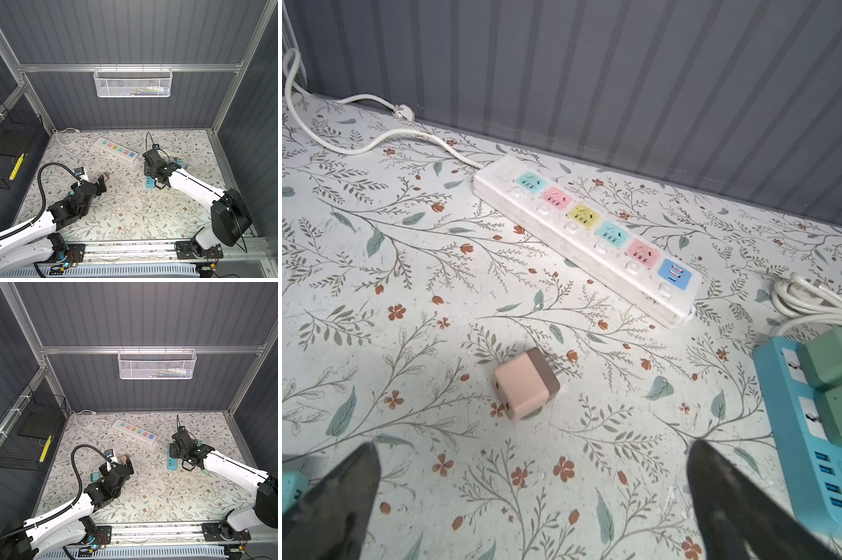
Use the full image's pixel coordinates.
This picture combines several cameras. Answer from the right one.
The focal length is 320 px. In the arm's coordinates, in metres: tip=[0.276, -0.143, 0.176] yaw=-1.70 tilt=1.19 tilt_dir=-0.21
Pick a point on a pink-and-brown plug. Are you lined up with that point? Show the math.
Pink-and-brown plug: pixel (525, 383)
Spot straight below the gripper: (483, 526)
Error right in the image ≈ 0.023 m
Error up in the image ≈ 0.086 m
Image right, in the arm's axes = (cos(yaw), sin(yaw)) = (cos(-1.70), sin(-1.70)) = (-0.129, -0.992)
Image up, in the arm's axes = (-sin(yaw), cos(yaw)) = (0.992, -0.129)
Move = error right × image right + error up × image up = 0.023 × (-0.129, -0.992) + 0.086 × (0.992, -0.129) = (0.082, -0.034) m
Target = tip + move = (0.276, -0.143) + (0.082, -0.034) = (0.358, -0.177) m
Length of the move = √(0.082² + (-0.034)²) = 0.089 m
Lined up (within 0.02 m)? 0.089 ≥ 0.02, so no
